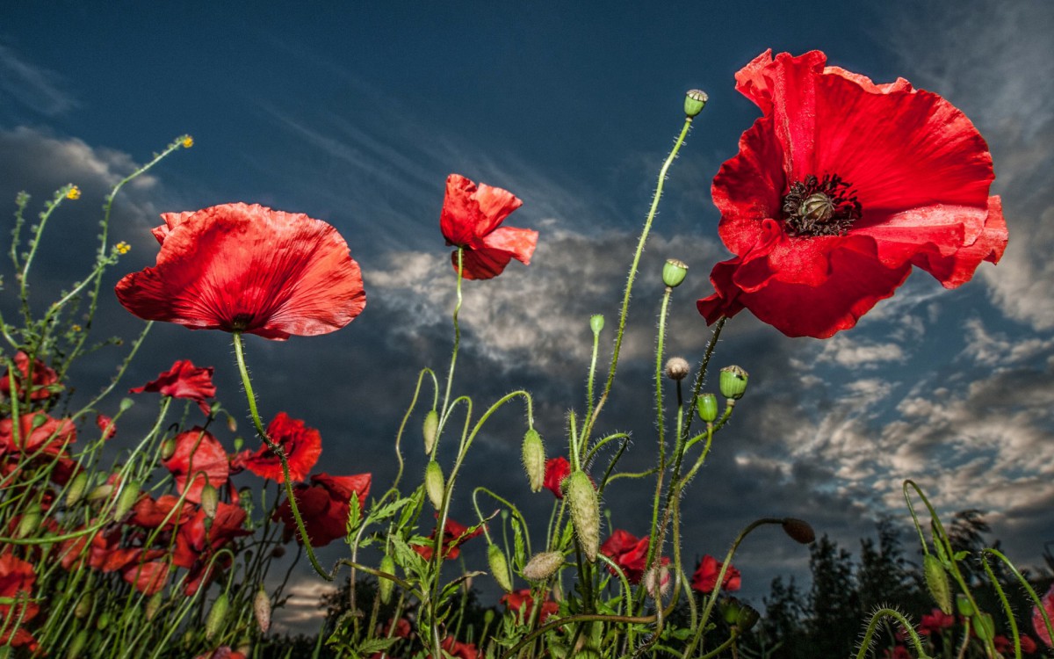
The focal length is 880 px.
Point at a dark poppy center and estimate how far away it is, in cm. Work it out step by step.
Location: (820, 206)
Opposite edges: (783, 212), (859, 201)
Apparent size = √((859 - 783)² + (212 - 201)²) = 77 px
Physical size ≈ 1.8 cm
Distance from the camera = focal length · physical size / apparent size = 880 · 1.8 / 77 = 20.6 cm
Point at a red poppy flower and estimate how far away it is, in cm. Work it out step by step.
Location: (845, 196)
Opposite edges: (697, 304), (982, 141)
Apparent size = √((982 - 697)² + (304 - 141)²) = 328 px
Physical size ≈ 7.2 cm
Distance from the camera = focal length · physical size / apparent size = 880 · 7.2 / 328 = 19.3 cm
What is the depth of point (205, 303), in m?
0.20
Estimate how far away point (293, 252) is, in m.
0.20
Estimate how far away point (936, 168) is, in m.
0.20
